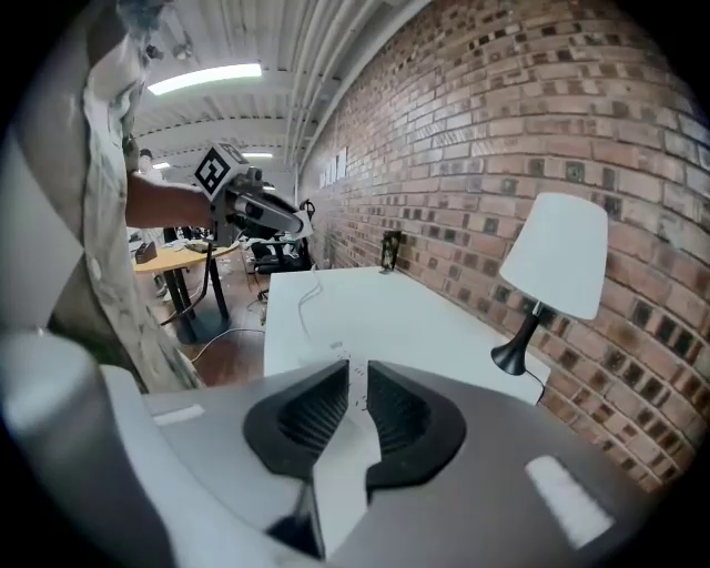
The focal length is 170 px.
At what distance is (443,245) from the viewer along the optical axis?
1.888ft

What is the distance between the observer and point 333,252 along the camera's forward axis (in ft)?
6.311

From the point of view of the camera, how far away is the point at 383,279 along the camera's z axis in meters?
0.709

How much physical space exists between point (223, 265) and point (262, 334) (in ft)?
7.552

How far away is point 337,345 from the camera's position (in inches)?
13.38

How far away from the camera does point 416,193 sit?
2.167 ft

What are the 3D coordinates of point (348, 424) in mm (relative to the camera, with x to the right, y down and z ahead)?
(-14, 202, 194)

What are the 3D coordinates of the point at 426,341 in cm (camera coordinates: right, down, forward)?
(16.3, 14.4, 37.3)

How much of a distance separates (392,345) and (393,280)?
0.395 m

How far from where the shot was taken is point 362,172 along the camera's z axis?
109.4cm

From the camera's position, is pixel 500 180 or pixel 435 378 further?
pixel 500 180

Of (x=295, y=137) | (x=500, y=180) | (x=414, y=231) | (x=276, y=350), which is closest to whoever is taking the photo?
(x=276, y=350)

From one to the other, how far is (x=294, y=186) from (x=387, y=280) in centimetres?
469.6

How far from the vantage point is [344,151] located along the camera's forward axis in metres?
1.369

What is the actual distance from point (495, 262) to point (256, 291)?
7.829 feet

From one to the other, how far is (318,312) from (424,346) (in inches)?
11.09

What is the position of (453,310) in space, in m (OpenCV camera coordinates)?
(0.316, 0.097, 0.513)

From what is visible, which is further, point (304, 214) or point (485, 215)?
point (485, 215)

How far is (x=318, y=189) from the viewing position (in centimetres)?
246.3

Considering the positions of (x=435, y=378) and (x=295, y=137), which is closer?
(x=435, y=378)

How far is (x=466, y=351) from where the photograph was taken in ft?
1.117

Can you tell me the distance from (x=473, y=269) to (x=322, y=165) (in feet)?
8.555

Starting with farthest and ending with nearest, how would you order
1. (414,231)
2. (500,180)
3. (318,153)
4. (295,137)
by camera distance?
(295,137) → (318,153) → (414,231) → (500,180)
